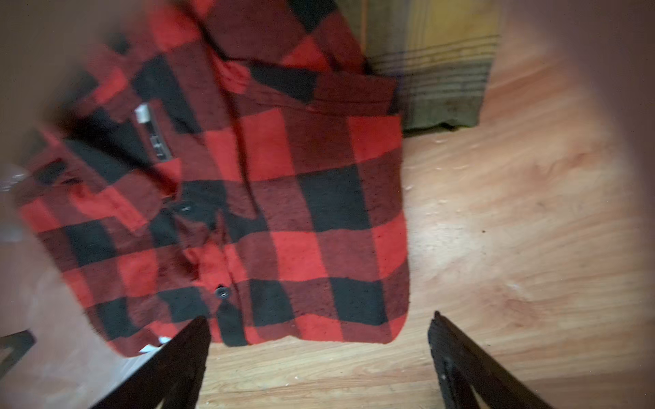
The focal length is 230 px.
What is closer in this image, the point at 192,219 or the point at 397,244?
the point at 397,244

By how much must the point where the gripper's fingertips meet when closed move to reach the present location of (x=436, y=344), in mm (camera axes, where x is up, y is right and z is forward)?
(-5, 47, 0)

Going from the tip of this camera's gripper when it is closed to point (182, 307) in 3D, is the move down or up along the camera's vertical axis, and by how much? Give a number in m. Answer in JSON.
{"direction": "down", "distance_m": 0.037}

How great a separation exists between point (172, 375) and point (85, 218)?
0.202m

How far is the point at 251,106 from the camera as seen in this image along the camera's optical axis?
135 mm

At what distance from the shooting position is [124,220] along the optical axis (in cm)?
18.5

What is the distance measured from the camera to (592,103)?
0.132m

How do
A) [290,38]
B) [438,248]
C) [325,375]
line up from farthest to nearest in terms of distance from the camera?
[325,375], [438,248], [290,38]

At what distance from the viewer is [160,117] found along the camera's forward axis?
0.490 ft

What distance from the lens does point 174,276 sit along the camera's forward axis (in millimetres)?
194

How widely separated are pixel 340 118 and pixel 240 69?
0.061 metres

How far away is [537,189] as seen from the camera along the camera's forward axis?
0.490 ft

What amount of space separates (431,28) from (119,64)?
19.0cm

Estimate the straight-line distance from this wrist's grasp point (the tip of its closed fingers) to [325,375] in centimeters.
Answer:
18.4

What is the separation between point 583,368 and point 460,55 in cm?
23.2

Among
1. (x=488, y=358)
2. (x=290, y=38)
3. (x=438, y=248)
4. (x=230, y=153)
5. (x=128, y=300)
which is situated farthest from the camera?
(x=128, y=300)

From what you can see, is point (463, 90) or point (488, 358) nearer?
point (488, 358)

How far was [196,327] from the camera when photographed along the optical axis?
0.087 m

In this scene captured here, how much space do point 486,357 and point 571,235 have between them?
0.141 meters

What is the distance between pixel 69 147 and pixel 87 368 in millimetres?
381

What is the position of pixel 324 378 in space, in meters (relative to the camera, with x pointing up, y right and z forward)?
(-0.171, 0.003, 0.238)

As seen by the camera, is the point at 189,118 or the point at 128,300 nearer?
the point at 189,118

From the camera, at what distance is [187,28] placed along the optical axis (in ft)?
0.414

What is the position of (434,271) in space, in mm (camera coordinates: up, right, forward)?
(-51, 88, 180)

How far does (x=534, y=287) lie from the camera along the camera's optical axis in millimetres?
165

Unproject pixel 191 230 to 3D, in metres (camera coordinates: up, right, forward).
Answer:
(-0.022, -0.104, 0.184)

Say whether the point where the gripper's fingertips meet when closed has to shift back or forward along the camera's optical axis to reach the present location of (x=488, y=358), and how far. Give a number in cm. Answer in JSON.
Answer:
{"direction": "back", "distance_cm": 2.4}
